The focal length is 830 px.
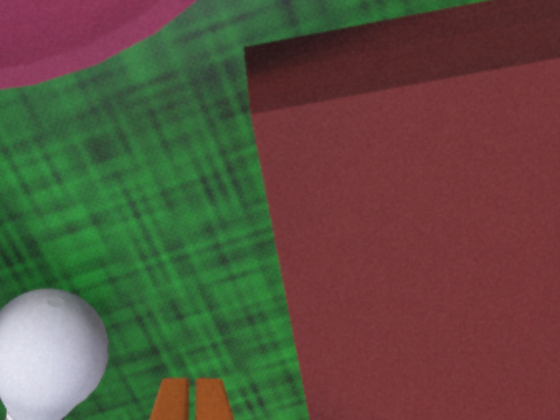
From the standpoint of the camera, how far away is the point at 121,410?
0.18m

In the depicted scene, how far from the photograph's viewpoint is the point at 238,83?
0.15m

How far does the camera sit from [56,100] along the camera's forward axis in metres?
0.15

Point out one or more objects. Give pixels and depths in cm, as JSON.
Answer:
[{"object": "bulb", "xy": [43, 369], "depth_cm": 14.7}, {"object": "block", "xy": [453, 280], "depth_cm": 13.4}]

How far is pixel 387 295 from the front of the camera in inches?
5.31

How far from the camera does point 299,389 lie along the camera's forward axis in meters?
0.18

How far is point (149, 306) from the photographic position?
0.17 m

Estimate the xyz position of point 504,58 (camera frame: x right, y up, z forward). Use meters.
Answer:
(0.032, 0.021, 0.120)

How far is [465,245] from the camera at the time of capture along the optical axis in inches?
5.17

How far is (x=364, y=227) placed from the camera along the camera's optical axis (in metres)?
0.13
